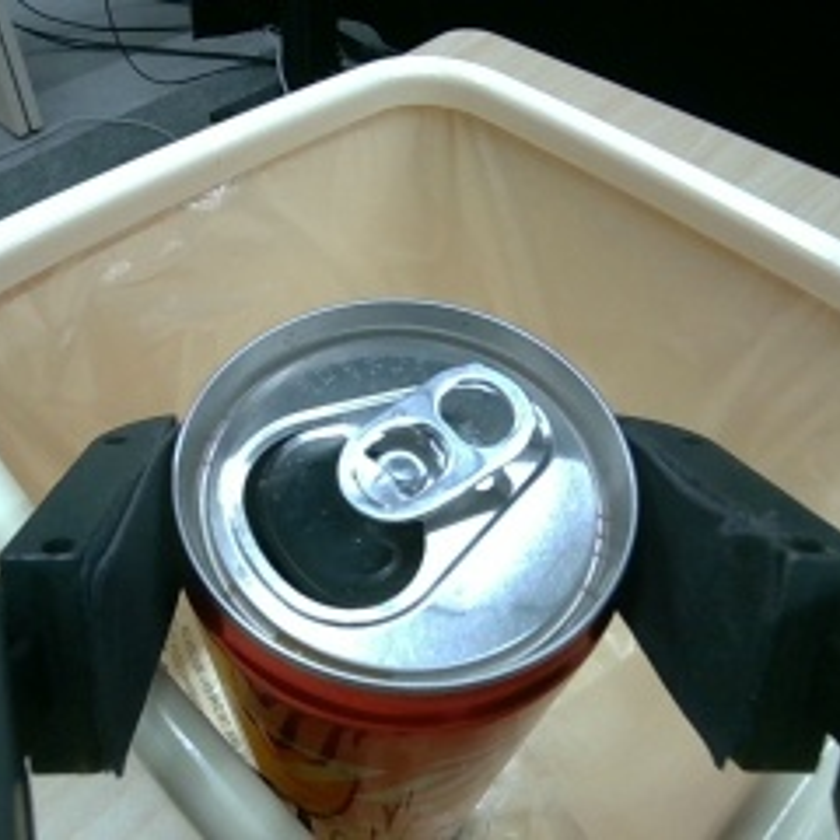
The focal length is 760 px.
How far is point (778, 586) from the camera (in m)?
0.069
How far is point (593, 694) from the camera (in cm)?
23.3
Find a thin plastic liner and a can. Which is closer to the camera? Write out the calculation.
Thin plastic liner: at (414, 208), depth ~ 21.2 cm
Can: at (404, 477), depth ~ 8.8 cm
Compare the depths: 8.8 < 21.2
Closer: can
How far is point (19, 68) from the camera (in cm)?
145.9
